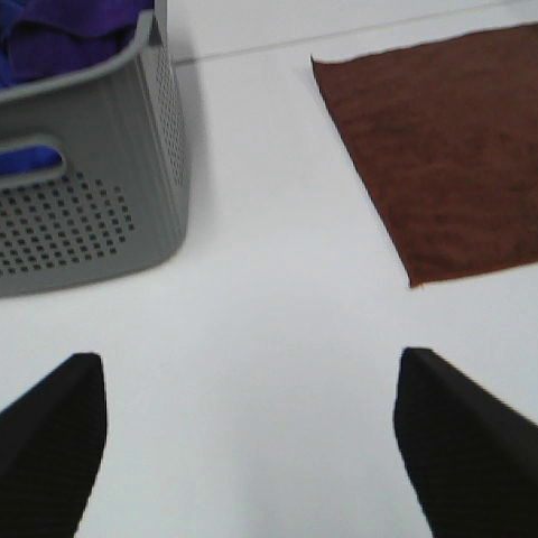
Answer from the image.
The left-right offset of the basket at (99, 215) with respect to the end effector is 11 cm to the left.
The gripper's remaining advance to be level with the basket is 31 cm.
